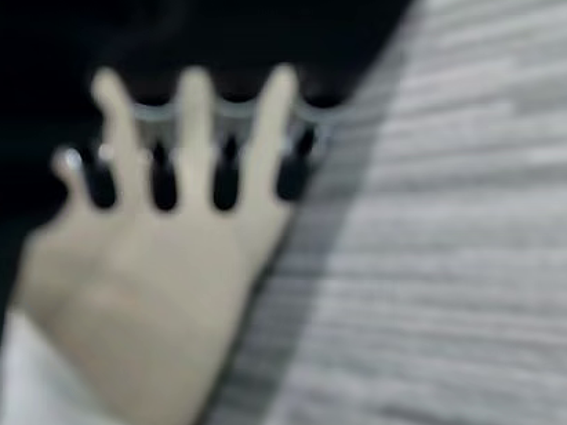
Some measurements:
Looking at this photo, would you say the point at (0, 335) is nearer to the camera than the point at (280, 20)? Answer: no
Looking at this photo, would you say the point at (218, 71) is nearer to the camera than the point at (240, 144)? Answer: yes
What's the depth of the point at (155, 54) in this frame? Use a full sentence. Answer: The point at (155, 54) sits 7.7 centimeters from the camera.
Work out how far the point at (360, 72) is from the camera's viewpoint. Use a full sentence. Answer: The scene depth at the point at (360, 72) is 8.9 centimeters.
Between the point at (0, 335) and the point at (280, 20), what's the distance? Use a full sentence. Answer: The segment joining the point at (0, 335) and the point at (280, 20) has a length of 11.3 centimeters.
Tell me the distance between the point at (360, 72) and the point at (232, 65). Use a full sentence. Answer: Taking depth into account, the point at (360, 72) and the point at (232, 65) are 2.4 centimeters apart.
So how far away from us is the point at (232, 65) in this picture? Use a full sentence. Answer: The depth of the point at (232, 65) is 8.3 centimeters.
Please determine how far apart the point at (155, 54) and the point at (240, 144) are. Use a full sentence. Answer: The real-world distance between the point at (155, 54) and the point at (240, 144) is approximately 6.7 centimeters.
